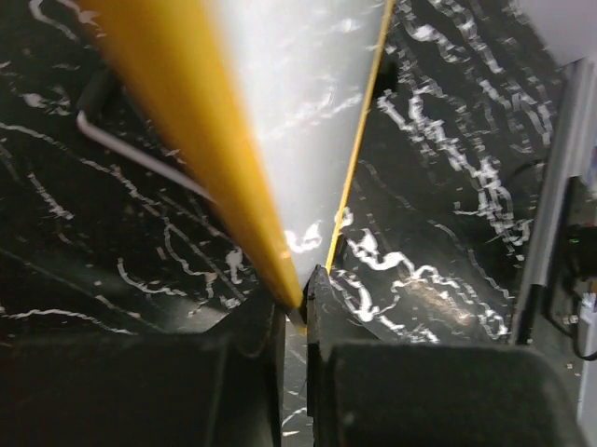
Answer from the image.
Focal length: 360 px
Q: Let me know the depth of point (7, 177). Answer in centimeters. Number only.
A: 17.0
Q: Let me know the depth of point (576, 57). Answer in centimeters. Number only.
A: 54.1
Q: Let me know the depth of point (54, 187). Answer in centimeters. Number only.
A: 17.9
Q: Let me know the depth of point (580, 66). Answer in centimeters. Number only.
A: 53.6
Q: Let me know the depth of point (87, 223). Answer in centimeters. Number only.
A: 18.5
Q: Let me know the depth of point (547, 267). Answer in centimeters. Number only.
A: 41.5
